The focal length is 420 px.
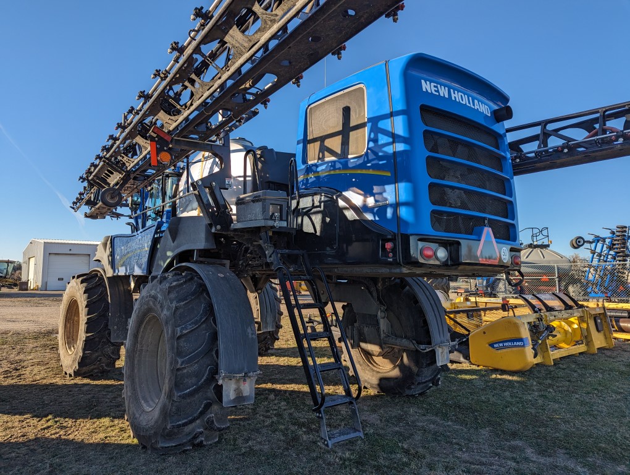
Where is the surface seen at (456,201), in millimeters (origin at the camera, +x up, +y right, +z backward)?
(330, 1290, -3824)

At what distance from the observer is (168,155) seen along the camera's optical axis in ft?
15.5

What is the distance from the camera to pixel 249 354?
3.24 meters

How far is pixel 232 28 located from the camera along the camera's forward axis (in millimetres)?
3699

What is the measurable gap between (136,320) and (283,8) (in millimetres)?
3004

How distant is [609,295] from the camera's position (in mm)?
15305

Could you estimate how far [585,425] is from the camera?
4.05 meters

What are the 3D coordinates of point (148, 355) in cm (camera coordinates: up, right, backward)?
(-114, -161, -405)

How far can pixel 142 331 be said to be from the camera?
13.1 feet

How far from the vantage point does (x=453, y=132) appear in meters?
3.98

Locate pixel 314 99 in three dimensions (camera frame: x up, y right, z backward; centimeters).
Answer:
(149, 0, -451)

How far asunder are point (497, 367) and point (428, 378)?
188cm

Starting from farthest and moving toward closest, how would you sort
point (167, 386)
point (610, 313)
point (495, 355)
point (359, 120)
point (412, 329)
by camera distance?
point (610, 313) → point (495, 355) → point (412, 329) → point (359, 120) → point (167, 386)

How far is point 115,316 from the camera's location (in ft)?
18.9

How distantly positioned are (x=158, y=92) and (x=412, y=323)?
12.6 feet

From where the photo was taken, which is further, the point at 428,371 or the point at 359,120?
the point at 428,371

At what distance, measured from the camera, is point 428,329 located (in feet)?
15.0

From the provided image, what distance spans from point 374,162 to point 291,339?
6468 millimetres

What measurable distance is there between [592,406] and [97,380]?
20.5 ft

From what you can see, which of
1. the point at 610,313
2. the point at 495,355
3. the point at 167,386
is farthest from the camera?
the point at 610,313

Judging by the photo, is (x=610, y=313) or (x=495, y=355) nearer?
(x=495, y=355)

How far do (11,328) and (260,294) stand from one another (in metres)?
8.44

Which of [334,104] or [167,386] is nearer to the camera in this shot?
[167,386]
